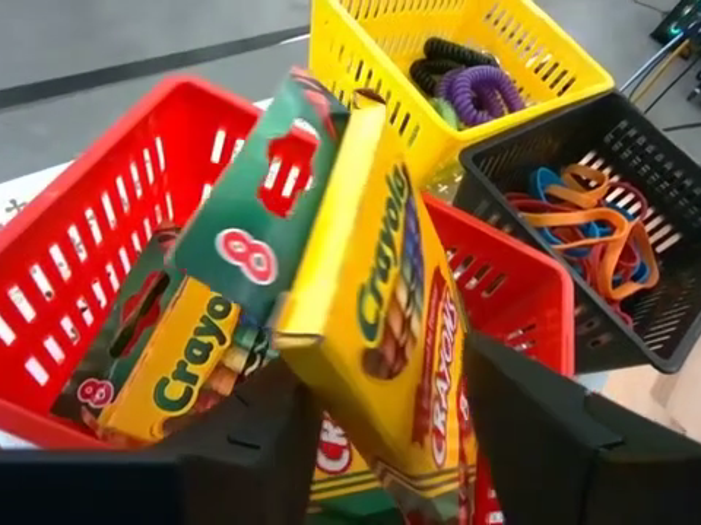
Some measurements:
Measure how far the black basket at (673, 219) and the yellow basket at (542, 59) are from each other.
Roughly 0.130 metres.

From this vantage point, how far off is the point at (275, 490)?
0.063 metres from the camera.

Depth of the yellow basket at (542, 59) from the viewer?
Its depth is about 0.304 metres.

